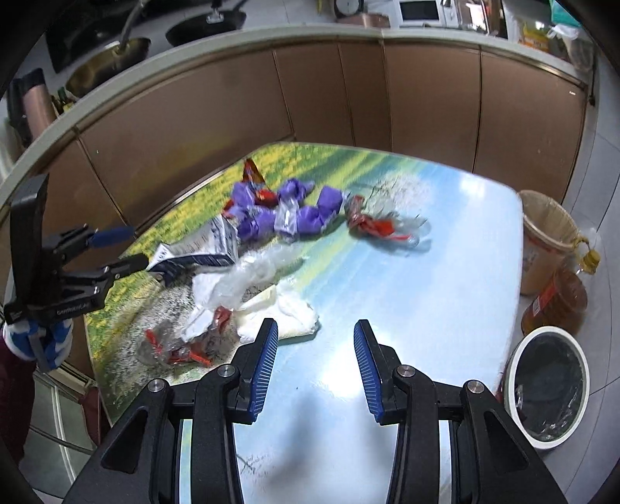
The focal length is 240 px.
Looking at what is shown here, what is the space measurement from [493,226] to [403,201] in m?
0.13

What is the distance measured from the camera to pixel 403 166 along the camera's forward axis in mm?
361

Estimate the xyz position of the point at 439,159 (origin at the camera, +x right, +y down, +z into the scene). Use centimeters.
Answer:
(58.7, -49.8, 94.5)

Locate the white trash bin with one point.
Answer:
(548, 386)

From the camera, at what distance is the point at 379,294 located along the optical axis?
214 mm

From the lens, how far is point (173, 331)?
0.735ft

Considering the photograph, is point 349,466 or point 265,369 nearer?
point 265,369

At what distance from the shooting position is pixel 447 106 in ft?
2.39

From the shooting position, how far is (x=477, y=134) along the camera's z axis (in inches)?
28.12

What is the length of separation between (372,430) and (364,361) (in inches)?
3.57

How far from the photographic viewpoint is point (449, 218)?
0.26 meters

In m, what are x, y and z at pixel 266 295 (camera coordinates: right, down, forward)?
(-0.047, 0.030, 0.224)

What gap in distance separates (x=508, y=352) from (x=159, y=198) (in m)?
0.71

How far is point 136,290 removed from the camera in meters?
0.29

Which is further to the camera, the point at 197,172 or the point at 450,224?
the point at 197,172

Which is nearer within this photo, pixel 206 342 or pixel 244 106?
pixel 206 342

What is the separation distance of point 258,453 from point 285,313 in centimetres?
12.8

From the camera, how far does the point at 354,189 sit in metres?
0.34
